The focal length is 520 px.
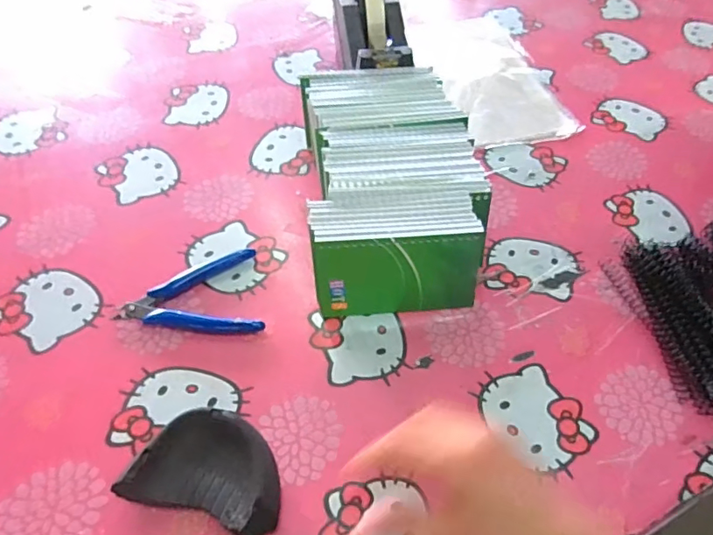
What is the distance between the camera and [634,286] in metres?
0.45

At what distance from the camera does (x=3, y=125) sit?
2.019ft

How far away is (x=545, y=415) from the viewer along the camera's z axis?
0.39m

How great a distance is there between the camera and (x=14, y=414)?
409mm

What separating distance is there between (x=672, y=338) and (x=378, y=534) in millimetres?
279

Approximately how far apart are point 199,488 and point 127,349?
13.6 cm

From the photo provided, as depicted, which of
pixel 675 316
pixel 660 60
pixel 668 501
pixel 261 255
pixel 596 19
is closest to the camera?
pixel 668 501

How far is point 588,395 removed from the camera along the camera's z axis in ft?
1.30

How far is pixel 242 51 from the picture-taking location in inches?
27.74

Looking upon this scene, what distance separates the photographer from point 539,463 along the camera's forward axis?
1.211 ft

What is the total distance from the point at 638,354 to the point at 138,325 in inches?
16.34

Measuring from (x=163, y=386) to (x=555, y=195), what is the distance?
410 millimetres

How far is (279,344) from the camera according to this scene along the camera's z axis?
17.16 inches

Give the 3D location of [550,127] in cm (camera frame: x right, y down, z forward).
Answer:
(22.8, -16.3, 58.9)

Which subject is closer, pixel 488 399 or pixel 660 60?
pixel 488 399

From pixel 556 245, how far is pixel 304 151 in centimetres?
28.5

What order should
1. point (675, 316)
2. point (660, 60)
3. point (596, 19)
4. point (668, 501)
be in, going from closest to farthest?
point (668, 501) → point (675, 316) → point (660, 60) → point (596, 19)

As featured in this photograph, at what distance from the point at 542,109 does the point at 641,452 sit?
40.8 cm

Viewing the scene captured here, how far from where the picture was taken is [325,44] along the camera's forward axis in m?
0.71

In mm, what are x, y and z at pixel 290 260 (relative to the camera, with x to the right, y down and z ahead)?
(-60, -6, 487)

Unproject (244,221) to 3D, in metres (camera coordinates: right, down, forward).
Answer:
(-0.107, -0.044, 0.518)

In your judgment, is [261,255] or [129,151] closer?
[261,255]

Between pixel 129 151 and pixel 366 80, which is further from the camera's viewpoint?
pixel 129 151
